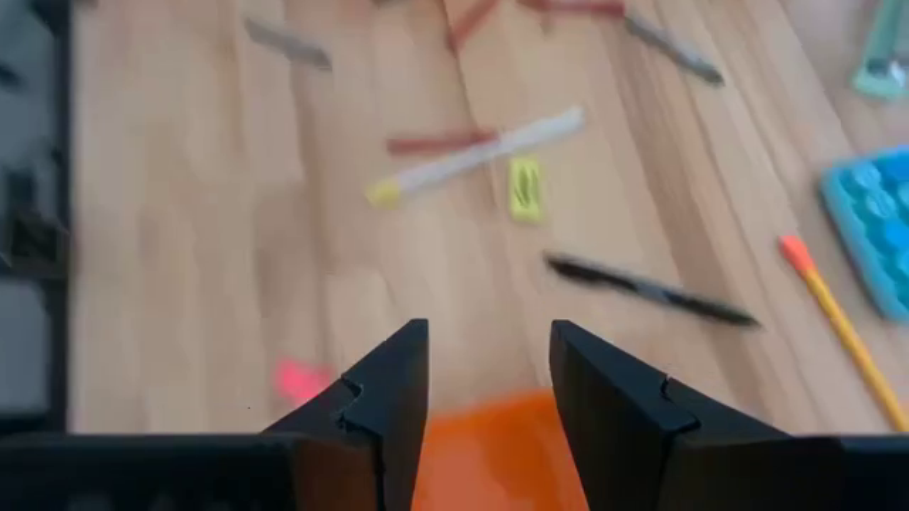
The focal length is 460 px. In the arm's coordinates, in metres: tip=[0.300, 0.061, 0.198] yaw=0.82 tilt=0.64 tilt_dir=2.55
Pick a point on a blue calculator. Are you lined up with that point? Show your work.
Blue calculator: at (867, 183)
Where the gripper would land if lowered vertically: (501, 370)
Gap right in the image ≈ 0.235 m
Gap up in the image ≈ 0.115 m
Image right, in the arm's axes = (cos(yaw), sin(yaw)) = (cos(0.82), sin(0.82)) = (0.682, 0.731)
Image up, in the arm's axes = (-sin(yaw), cos(yaw)) = (-0.731, 0.682)
Move = gap right * image right + gap up * image up = 0.235 * (0.682, 0.731) + 0.115 * (-0.731, 0.682) = (0.076, 0.250) m
New position = tip + move = (0.300, 0.061) + (0.076, 0.250) = (0.376, 0.311) m
Distance to move = sqrt(0.076^2 + 0.250^2) = 0.261 m
Lined up (within 0.02 m)? 0.261 >= 0.02, so no
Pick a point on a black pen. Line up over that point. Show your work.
Black pen: at (578, 270)
Where the gripper would land if lowered vertically: (501, 370)
Gap right in the image ≈ 0.054 m
Gap up in the image ≈ 0.067 m
Image right, in the arm's axes = (cos(yaw), sin(yaw)) = (cos(0.82), sin(0.82)) = (0.682, 0.731)
Image up, in the arm's axes = (-sin(yaw), cos(yaw)) = (-0.731, 0.682)
Move = gap right * image right + gap up * image up = 0.054 * (0.682, 0.731) + 0.067 * (-0.731, 0.682) = (-0.012, 0.085) m
New position = tip + move = (0.300, 0.061) + (-0.012, 0.085) = (0.288, 0.146) m
Distance to move = sqrt((-0.012)^2 + 0.085^2) = 0.086 m
Lined up to begin with (within 0.02 m)? 0.086 >= 0.02, so no
